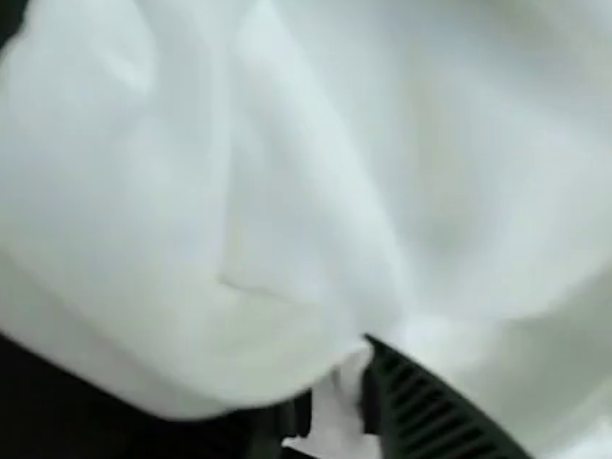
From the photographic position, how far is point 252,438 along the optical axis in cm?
10.2

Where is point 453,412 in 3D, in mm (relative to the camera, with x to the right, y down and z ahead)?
(24, 30, 103)

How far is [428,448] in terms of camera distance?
0.095 m

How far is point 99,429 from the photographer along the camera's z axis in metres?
0.164

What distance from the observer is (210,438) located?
0.101 meters

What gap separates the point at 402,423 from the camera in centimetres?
10.3

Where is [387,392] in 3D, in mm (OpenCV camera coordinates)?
(14, 29, 112)

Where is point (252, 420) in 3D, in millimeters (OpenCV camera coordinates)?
(-9, 32, 107)

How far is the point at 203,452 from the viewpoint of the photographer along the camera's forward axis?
0.322 feet

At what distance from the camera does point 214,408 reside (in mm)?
111

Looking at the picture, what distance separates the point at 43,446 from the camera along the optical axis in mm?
171

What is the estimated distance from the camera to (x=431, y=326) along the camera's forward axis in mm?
151
